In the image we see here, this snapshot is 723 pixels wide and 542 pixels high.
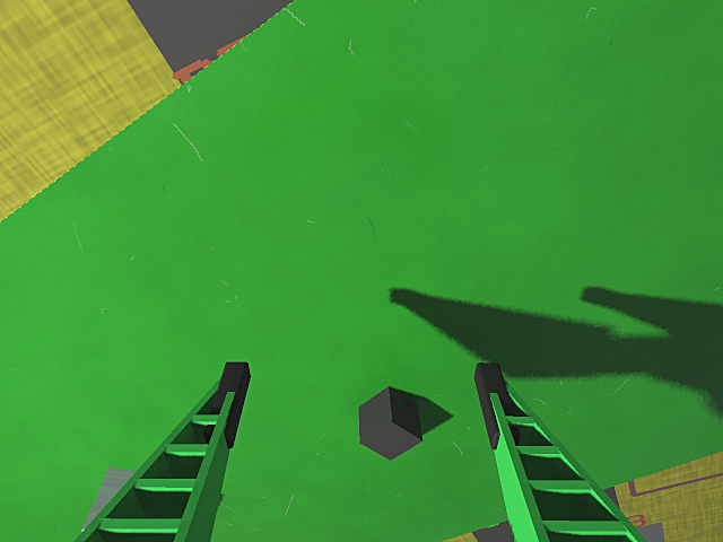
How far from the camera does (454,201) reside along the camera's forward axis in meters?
0.182

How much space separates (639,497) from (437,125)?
287 mm

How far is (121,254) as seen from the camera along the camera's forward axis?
0.628 feet

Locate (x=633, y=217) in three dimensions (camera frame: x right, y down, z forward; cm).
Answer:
(10.4, -2.1, 18.9)

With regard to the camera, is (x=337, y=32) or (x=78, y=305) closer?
(x=337, y=32)

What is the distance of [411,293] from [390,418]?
0.062 metres

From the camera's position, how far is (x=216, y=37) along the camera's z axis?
0.492ft

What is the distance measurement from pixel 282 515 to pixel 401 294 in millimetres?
187

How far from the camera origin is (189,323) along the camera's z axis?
213mm

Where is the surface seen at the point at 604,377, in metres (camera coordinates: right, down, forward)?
(0.120, 0.052, 0.242)

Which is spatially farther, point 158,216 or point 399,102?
point 158,216

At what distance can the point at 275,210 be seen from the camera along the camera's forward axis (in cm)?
18.2

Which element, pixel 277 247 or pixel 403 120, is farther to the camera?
pixel 277 247

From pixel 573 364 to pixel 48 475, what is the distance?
0.289 meters

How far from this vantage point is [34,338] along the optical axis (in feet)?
0.707

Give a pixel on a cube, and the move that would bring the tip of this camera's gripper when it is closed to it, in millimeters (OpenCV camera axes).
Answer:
[389, 424], offset (12, 41, 79)

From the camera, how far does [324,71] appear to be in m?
0.154

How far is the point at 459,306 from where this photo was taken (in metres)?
0.212
